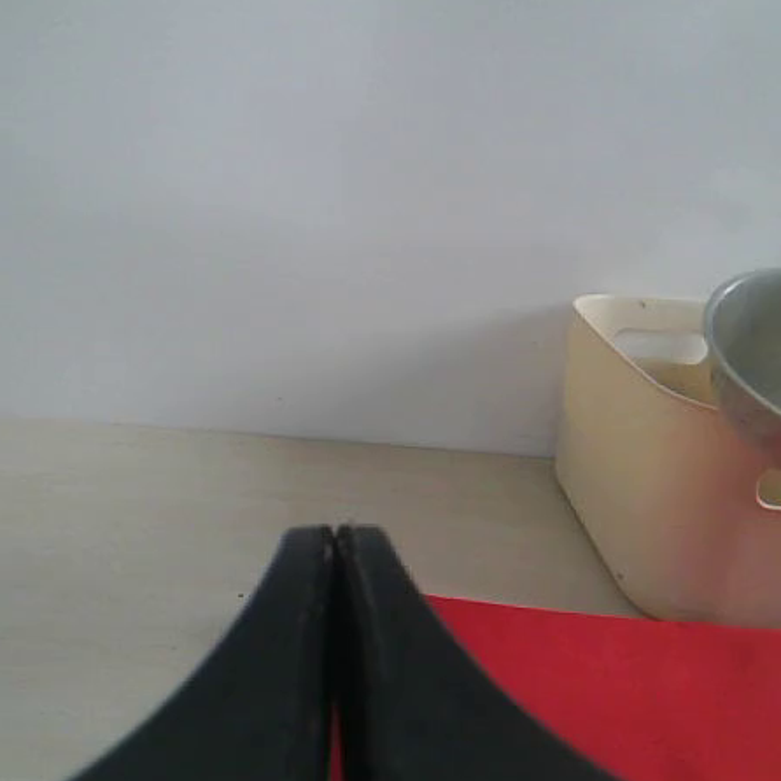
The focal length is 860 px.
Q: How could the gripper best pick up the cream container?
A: Grip it gently by the rim or a handle opening, taking care not to knock the metal bowl.
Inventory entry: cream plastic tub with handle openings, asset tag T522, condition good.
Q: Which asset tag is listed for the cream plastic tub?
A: The tub's asset tag is T522.
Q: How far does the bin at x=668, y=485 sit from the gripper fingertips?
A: 0.428 meters
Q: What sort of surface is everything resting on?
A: A pale, wood-like surface, partly covered in red
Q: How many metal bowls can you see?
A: There is one metal bowl.
